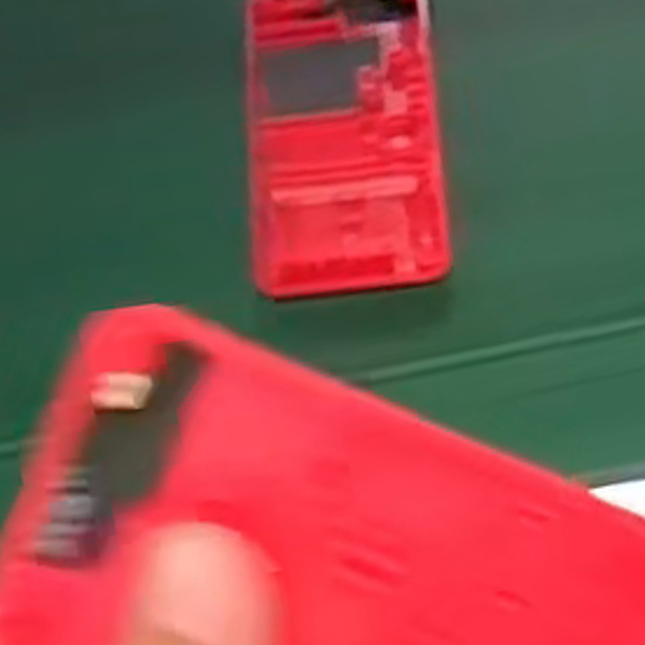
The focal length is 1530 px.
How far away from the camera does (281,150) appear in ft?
1.674

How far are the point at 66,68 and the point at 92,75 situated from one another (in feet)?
0.067

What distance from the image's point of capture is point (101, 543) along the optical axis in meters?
0.229

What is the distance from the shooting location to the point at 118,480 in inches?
8.96

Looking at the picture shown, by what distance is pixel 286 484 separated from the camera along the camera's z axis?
0.223 metres

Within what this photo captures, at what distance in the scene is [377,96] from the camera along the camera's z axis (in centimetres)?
51.7

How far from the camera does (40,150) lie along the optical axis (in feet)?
4.015

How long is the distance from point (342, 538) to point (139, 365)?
38 millimetres

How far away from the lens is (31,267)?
1.210 metres

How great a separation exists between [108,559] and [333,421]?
4.1 centimetres

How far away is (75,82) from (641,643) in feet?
3.460

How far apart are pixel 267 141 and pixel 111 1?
0.728 meters

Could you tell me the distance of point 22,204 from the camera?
1214mm

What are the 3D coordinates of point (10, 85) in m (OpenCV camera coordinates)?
(-0.236, -0.180, 1.202)

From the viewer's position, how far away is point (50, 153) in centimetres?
122.7

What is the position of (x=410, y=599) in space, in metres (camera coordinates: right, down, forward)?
(0.013, 0.041, 0.224)

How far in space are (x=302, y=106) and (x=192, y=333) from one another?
1.020ft

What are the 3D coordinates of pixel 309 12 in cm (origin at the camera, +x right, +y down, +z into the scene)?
(-0.4, -10.7, 54.0)
